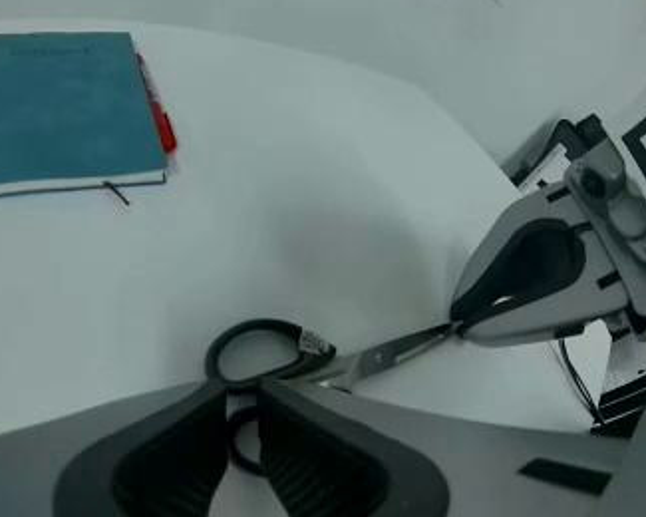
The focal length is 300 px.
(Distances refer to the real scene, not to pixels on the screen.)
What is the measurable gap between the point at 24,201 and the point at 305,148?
0.677 ft

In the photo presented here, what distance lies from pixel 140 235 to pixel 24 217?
0.198 ft

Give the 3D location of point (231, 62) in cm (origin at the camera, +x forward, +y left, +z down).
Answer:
(27.9, 9.1, -21.7)

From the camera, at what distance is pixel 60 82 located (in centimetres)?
13.5

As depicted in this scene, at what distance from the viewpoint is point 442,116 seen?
0.56 meters

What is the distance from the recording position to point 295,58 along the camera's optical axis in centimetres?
37.5

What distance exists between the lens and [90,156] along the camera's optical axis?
0.403 ft

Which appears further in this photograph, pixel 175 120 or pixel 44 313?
pixel 175 120

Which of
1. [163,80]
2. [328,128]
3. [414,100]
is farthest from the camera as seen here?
[414,100]

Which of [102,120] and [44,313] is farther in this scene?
[102,120]

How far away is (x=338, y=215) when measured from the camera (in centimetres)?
21.4

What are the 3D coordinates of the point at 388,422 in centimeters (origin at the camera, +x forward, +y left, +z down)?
(7.8, -1.9, 4.3)

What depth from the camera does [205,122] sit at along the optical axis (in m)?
0.20

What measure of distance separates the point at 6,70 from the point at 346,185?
0.28m

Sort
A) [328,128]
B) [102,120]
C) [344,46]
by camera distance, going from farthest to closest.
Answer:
1. [344,46]
2. [328,128]
3. [102,120]

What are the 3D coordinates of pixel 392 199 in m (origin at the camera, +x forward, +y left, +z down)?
(0.265, -0.061, -0.050)

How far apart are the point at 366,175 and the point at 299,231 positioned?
11.2 centimetres

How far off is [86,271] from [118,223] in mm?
31

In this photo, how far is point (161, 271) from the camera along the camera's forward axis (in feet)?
0.41

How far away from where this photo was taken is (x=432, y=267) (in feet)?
0.79

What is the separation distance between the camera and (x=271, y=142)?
0.23m

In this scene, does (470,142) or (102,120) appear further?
(470,142)

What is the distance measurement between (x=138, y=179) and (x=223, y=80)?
6.76 inches
